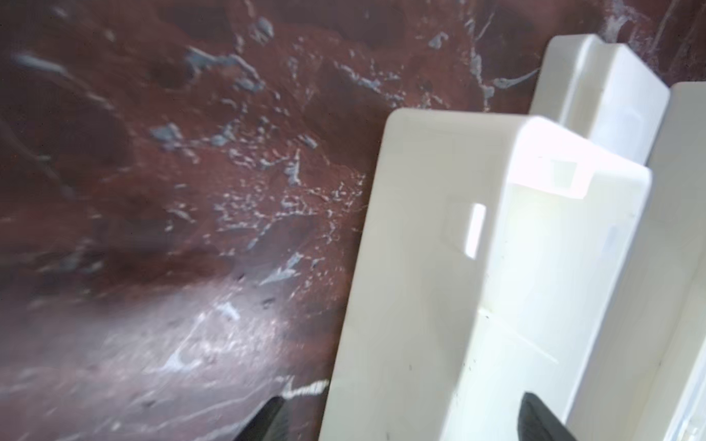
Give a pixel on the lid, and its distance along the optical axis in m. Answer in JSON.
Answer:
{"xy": [469, 279], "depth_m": 0.090}

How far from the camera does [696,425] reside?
10.86 inches

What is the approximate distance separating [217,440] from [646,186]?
0.626 ft

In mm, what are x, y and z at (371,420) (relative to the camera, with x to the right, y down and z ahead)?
(8, 69, 128)

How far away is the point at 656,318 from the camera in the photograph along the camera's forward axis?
0.788 ft

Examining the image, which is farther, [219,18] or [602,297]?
[602,297]

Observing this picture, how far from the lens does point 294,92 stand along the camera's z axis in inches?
4.58

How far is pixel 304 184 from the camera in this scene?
127 millimetres

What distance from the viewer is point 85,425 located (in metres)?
0.118

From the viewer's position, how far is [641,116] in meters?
0.164

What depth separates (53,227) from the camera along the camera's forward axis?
10.0cm

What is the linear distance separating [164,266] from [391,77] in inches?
3.84

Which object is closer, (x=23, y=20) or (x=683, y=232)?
(x=23, y=20)

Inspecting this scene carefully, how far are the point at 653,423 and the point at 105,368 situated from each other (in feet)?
1.148

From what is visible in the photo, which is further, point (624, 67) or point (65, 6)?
point (624, 67)

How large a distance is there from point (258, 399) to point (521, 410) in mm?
102

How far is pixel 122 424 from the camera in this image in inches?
4.85

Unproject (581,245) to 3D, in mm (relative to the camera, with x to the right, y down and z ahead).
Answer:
(98, 10, 134)
